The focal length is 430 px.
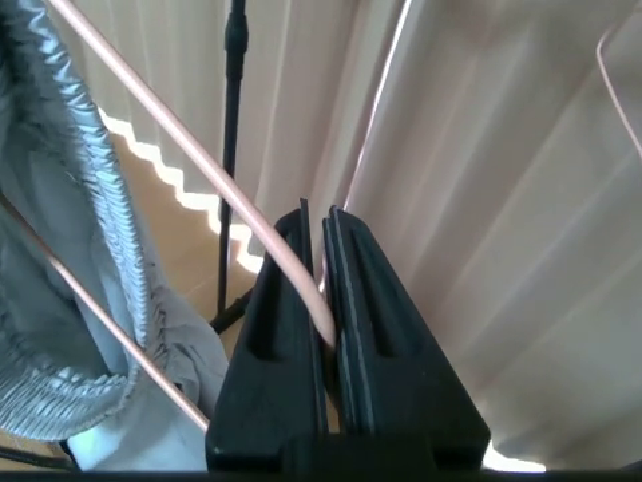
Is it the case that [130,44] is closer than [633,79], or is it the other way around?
[633,79]

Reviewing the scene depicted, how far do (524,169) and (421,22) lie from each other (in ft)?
0.922

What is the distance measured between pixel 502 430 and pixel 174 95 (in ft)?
3.950

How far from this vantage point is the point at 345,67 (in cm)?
77.6

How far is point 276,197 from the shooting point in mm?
1104

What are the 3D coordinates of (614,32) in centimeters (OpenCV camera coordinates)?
(36.0, -25.6, 56.3)

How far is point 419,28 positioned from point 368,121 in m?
0.190

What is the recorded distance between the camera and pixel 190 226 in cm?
138.0

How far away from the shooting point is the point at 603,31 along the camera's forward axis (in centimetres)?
56.8

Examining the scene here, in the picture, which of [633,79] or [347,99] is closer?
[633,79]

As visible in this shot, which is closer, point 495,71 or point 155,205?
point 495,71

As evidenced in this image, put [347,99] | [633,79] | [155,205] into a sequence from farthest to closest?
[155,205]
[347,99]
[633,79]

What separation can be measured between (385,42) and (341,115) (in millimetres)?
164

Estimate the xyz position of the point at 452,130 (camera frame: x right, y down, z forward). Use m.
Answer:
(0.220, -0.186, 0.754)

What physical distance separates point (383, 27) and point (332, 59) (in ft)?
0.360

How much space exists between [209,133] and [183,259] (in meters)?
0.384

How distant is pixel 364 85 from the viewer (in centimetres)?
78.8

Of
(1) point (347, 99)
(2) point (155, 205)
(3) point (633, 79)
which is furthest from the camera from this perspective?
(2) point (155, 205)

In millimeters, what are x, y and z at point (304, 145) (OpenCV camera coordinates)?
(-38, -208, 949)

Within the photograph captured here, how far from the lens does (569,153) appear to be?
66.8cm

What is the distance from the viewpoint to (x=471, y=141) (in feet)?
2.443

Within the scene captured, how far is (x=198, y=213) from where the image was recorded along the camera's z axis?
141.8 cm

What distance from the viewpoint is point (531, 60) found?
2.077 feet
